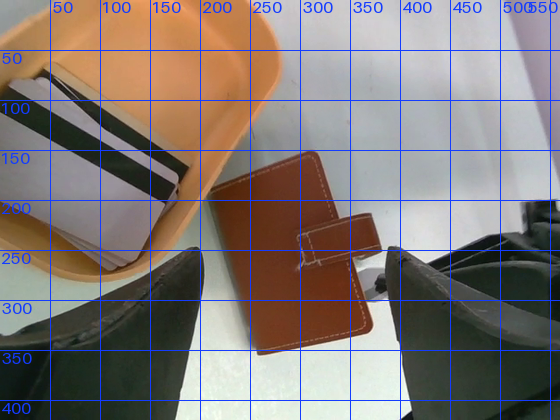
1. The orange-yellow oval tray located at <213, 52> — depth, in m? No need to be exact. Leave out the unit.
0.26
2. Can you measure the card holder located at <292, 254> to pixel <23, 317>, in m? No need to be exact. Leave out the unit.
0.13
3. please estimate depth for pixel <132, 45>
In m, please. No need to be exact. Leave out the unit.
0.22
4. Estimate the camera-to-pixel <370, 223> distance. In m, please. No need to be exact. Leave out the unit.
0.19
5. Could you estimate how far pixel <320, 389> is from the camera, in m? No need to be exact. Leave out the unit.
0.25
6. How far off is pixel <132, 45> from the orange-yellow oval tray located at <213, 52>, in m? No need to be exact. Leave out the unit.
0.05
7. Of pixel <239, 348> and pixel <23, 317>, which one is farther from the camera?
pixel <239, 348>
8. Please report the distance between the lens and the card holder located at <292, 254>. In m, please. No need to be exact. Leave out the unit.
0.21
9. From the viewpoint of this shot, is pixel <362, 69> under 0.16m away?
nope
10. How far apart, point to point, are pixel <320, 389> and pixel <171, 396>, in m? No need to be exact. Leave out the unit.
0.16
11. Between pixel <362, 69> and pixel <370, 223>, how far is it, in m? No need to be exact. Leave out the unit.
0.22
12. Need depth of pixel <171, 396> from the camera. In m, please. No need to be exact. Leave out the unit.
0.12
